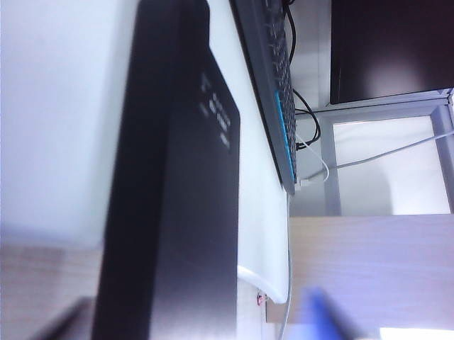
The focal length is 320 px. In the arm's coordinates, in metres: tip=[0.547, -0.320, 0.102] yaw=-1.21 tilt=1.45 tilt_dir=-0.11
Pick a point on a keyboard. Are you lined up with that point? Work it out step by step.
Keyboard: pixel (259, 18)
Where the gripper would land if lowered straight down: (201, 299)
Gap right in the picture ≈ 0.030 m
Gap up in the picture ≈ 0.187 m
Picture right, in the arm's axes = (cos(yaw), sin(yaw)) = (cos(-1.21), sin(-1.21)) = (0.353, -0.936)
Picture up, in the arm's axes = (-sin(yaw), cos(yaw)) = (0.936, 0.353)
Move = gap right × picture right + gap up × picture up = 0.030 × (0.353, -0.936) + 0.187 × (0.936, 0.353) = (0.186, 0.038) m
Target = tip + move = (0.547, -0.320) + (0.186, 0.038) = (0.733, -0.282) m
Length of the move = √(0.186² + 0.038²) = 0.190 m
Lined up (within 0.02 m)? 0.190 ≥ 0.02, so no
